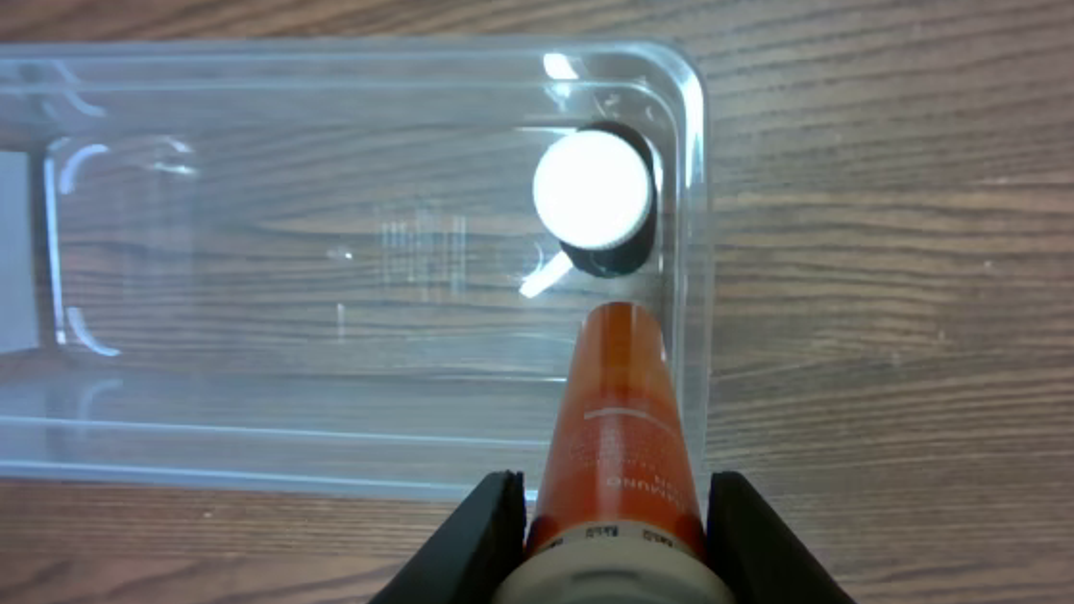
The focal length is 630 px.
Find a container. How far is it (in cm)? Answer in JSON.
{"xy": [296, 295], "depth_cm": 28.8}
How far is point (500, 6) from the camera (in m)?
0.269
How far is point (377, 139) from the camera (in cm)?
27.9
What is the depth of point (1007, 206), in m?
0.254
